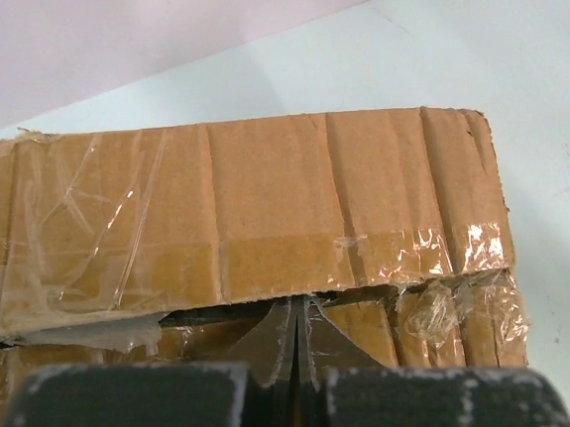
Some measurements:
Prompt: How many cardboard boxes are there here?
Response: One

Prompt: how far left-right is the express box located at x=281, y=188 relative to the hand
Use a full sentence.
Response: Relative to the jaws, the side-to-side position of the express box located at x=281, y=188 is 0.4 centimetres to the left.

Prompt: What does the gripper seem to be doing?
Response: It seems to be opening or closing the flap of a cardboard box.

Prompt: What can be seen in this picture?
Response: A worn, creased brown cardboard box with clear tape on it lies on a pale surface, with dark gripper jaws at the bottom edge of the view.

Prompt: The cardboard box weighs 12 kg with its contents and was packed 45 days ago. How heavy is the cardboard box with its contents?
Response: The cardboard box weighs 12 kg with its contents.

